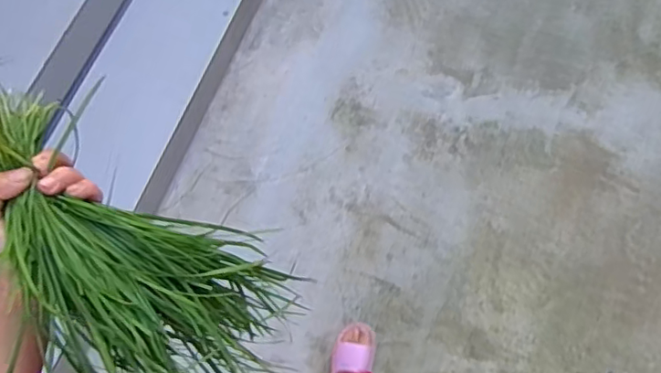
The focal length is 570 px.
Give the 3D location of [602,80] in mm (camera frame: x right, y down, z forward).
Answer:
(885, -339, 1853)

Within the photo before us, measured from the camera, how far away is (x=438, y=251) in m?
1.606

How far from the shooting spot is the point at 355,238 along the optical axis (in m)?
1.607

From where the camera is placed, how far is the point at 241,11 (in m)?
1.809

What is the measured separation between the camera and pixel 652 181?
1714 millimetres

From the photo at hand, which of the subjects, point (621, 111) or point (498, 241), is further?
point (621, 111)

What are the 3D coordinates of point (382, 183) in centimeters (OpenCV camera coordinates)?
(15.8, -0.6, 169.1)

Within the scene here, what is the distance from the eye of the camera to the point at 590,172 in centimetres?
172.3

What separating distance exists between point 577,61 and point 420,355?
43.62 inches

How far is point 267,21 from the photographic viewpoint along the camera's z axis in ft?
6.171

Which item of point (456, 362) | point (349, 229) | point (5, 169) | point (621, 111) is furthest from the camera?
point (621, 111)

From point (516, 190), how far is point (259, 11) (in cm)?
98.3

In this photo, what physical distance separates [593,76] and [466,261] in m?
0.783

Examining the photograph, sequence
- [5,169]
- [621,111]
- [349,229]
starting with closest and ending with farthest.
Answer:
1. [5,169]
2. [349,229]
3. [621,111]

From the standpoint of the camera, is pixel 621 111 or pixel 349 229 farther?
pixel 621 111

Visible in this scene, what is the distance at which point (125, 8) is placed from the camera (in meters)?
1.690

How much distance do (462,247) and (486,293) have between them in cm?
14.6

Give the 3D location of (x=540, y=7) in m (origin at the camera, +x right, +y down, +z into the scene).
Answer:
(0.715, -0.598, 1.955)

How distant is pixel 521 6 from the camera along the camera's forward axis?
1959 millimetres

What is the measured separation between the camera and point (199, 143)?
1735mm

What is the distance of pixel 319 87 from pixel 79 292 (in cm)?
144.0

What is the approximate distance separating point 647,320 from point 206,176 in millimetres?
1305

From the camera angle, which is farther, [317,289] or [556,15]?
[556,15]
